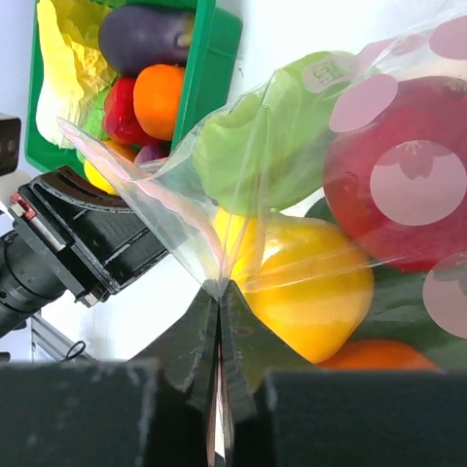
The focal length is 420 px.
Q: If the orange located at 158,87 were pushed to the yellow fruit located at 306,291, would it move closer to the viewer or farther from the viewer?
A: closer
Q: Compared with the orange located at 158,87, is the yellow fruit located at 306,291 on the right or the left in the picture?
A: right
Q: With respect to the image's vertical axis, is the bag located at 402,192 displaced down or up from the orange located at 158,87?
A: down
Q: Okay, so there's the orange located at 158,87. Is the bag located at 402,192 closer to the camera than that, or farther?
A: closer
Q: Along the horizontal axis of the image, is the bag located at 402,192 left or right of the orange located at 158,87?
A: right
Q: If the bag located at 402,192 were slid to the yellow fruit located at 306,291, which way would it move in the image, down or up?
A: down
